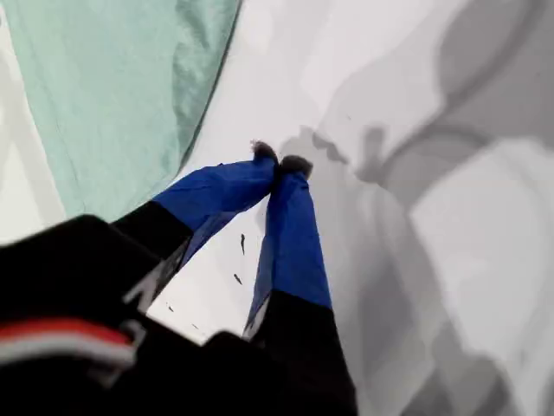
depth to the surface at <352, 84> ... 7 in.
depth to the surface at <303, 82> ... 7 in.
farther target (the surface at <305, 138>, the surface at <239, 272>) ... The surface at <239, 272>.
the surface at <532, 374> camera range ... 6 in.
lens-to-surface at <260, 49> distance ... 7 in.
